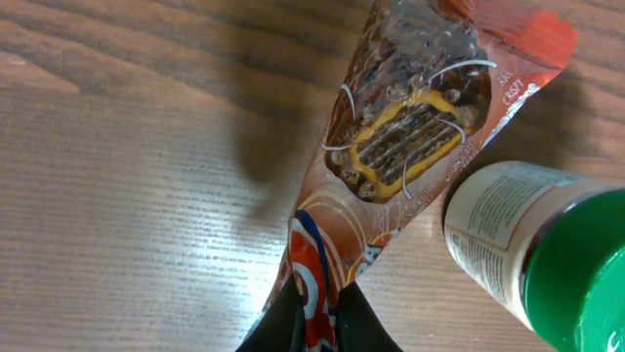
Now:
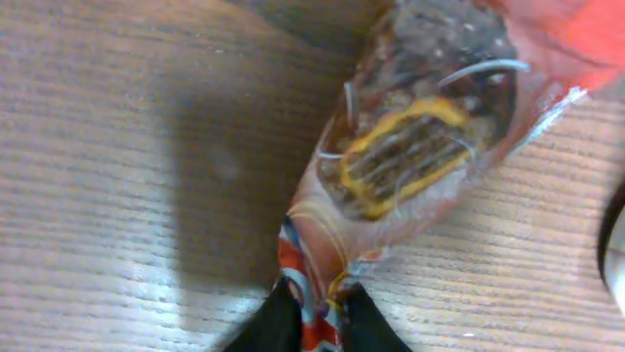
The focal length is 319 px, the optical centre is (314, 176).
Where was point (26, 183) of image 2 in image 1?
[98, 200]
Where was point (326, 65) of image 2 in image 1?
[269, 125]
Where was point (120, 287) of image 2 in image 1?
[154, 259]
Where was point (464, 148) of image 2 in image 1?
moved
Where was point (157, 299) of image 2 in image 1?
[176, 266]
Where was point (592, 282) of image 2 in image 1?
[443, 244]
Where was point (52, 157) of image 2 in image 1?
[112, 185]
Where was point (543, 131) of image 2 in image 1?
hidden
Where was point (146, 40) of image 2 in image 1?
[164, 117]
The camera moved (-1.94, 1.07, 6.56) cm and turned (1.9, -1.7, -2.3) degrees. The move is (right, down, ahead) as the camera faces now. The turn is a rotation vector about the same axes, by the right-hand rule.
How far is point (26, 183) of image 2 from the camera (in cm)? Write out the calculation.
In image 1: (98, 200)
Lens distortion: small
Without the rotation = (98, 200) rotated by (-1.9, 1.7, 2.3) degrees = (110, 202)
Disparity in x = 110 - 26 = 84 px
Pixels from centre = 110 - 314 = -204 px
Depth = (focal length × move right - pixels from centre × move ahead) / disparity = (319 × (-1.94) - (-204) × 6.56) / 84 = (-618.86 - (-1338.24)) / 84 = 719.38 / 84 = 8.6 cm
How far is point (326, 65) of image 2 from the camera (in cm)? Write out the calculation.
In image 1: (269, 125)
Lens distortion: small
Without the rotation = (269, 125) rotated by (-1.9, 1.7, 2.3) degrees = (281, 134)
Disparity in y = 134 - 65 = 69 px
Pixels from centre = 134 - 176 = -42 px
Depth = (focal length × move down - pixels from centre × move ahead) / disparity = (319 × 1.07 - (-42) × 6.56) / 69 = (341.33 - (-275.52)) / 69 = 616.85 / 69 = 8.9 cm
